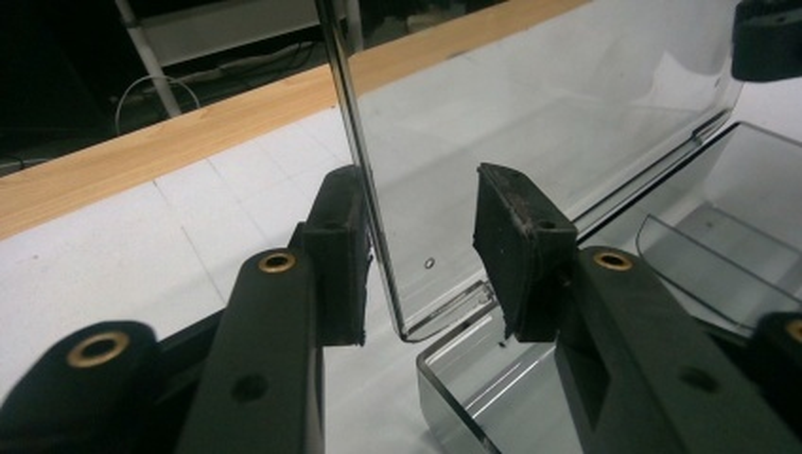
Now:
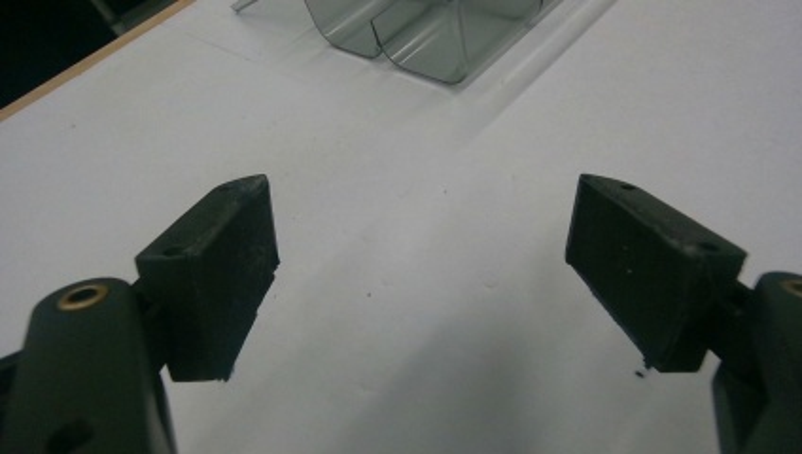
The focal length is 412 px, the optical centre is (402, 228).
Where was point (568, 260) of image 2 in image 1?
on the gripper
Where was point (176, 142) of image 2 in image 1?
out of view
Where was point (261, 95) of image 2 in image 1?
out of view
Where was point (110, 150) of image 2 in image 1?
out of view
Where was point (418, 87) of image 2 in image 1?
out of view
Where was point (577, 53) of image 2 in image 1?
out of view
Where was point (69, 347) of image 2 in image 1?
on the gripper
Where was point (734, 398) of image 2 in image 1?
on the gripper
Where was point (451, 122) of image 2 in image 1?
out of view
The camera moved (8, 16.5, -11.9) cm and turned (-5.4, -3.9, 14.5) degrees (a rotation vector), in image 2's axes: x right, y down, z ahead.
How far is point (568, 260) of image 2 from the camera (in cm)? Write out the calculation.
Same point in image 1: it moves with the camera, so can't triangulate
Depth by eye ≈ 10.6 cm
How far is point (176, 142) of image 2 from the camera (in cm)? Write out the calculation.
Same point in image 1: out of view, so can't triangulate
Depth by eye ≈ 23.5 cm
